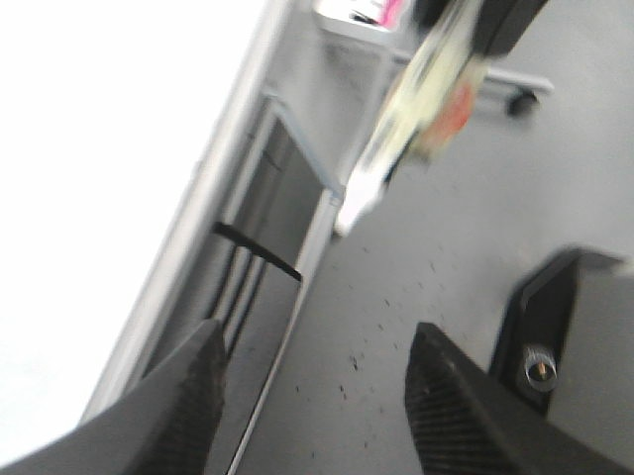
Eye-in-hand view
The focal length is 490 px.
The spot at pixel 393,454 from the spot at pixel 29,396, distance? Report lengths in inches. Round it. Don't use digits.
Thirty-five inches
The spot at pixel 193,47 vs the spot at pixel 486,30: is the first one farther from the camera?
Yes
distance from camera to the spot at pixel 393,454? Report lengths in inches. Round it. Don't use digits.
Forty inches
If you measured from the camera, would the spot at pixel 588,219 or the spot at pixel 29,396 be closer?
The spot at pixel 29,396
